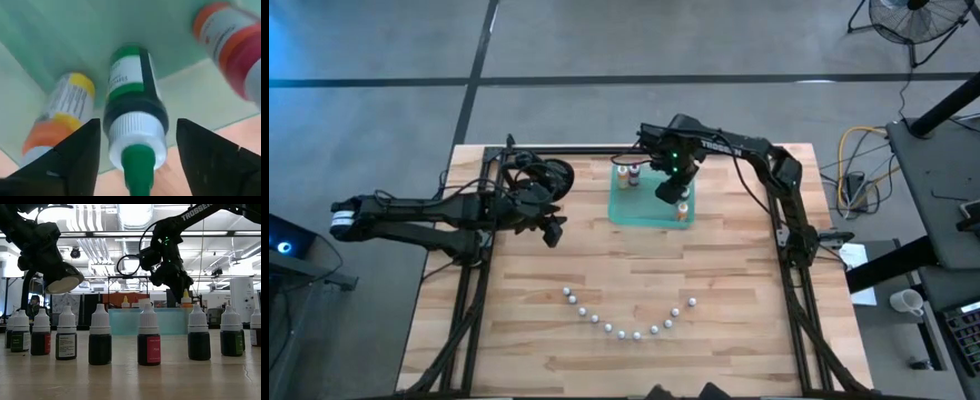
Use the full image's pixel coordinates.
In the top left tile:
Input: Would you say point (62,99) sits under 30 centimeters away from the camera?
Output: yes
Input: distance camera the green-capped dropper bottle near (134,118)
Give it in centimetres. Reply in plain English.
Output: From where the picture was taken, the green-capped dropper bottle near (134,118) is about 9.9 centimeters away.
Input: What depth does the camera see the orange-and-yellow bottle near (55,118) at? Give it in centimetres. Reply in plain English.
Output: In camera coordinates, the orange-and-yellow bottle near (55,118) has a depth of 13.5 centimeters.
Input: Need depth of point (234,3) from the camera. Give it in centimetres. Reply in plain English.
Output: Along the camera's viewing axis, point (234,3) is 16.0 centimeters out.
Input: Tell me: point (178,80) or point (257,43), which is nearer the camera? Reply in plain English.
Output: Comparing how far point (178,80) and point (257,43) are from the camera, the nearer is point (257,43).
